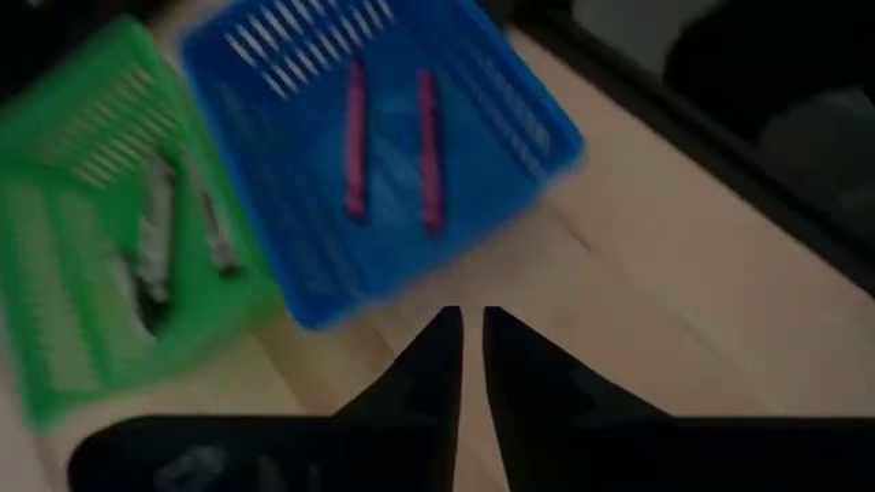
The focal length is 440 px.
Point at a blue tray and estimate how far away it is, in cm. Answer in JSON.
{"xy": [268, 56], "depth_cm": 21.2}
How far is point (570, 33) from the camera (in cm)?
20.2
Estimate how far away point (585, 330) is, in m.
0.18
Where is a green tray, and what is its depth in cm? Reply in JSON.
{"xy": [107, 114], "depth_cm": 22.7}
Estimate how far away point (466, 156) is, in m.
0.20
